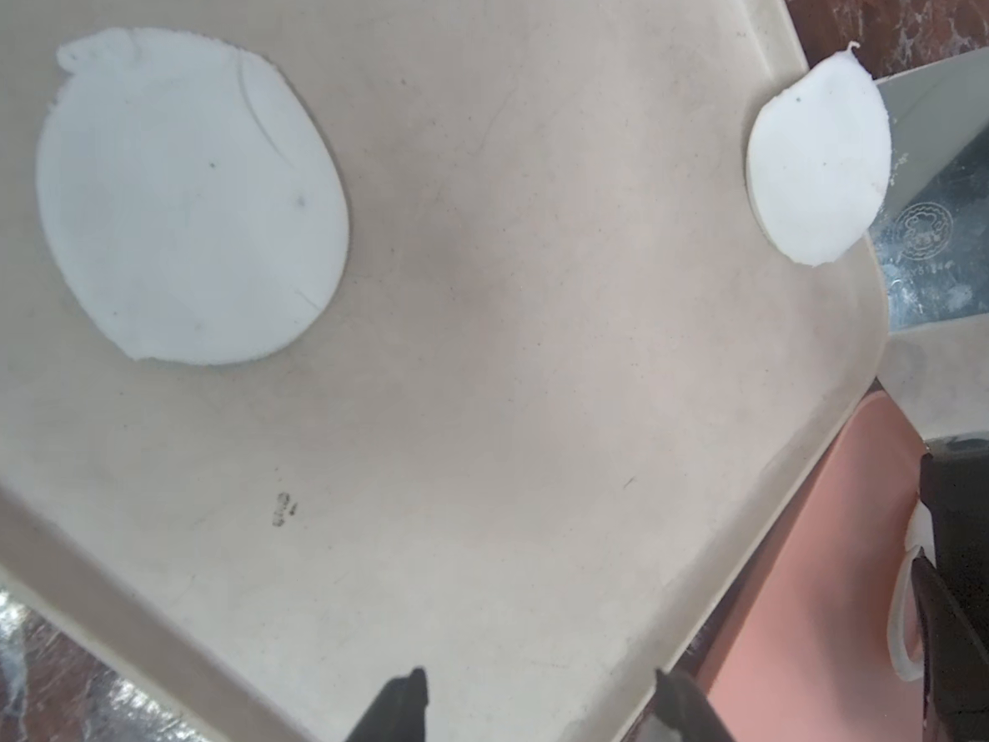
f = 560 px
1. Figure out whether the beige tray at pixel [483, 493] lies left or right of the hand.
left
